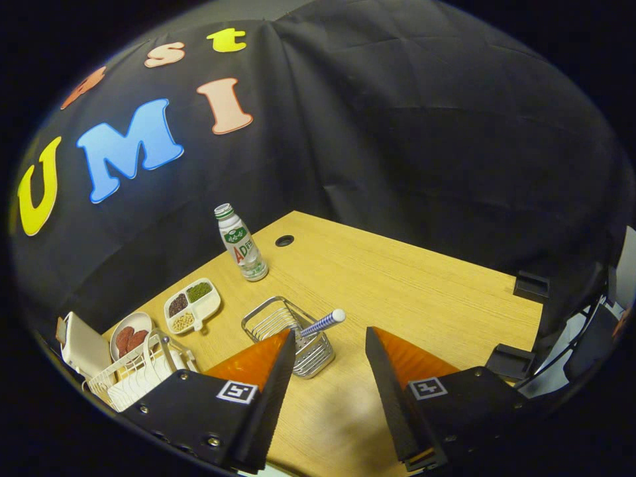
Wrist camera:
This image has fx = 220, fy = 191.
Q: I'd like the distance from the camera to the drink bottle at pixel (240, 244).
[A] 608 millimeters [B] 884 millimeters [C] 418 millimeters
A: C
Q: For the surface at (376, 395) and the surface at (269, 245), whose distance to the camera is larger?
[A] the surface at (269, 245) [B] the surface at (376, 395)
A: A
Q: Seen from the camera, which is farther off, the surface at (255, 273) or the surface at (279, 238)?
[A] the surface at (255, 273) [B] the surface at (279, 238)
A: B
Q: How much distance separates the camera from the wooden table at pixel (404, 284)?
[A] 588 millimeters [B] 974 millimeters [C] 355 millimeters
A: C
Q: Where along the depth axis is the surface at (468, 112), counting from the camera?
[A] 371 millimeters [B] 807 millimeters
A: A
